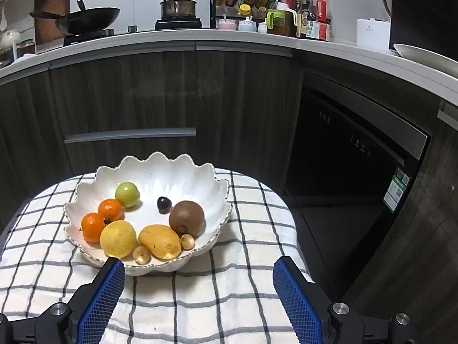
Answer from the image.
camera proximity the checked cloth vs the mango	The checked cloth.
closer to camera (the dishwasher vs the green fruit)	The green fruit.
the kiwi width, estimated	2.3 in.
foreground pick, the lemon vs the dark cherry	The lemon.
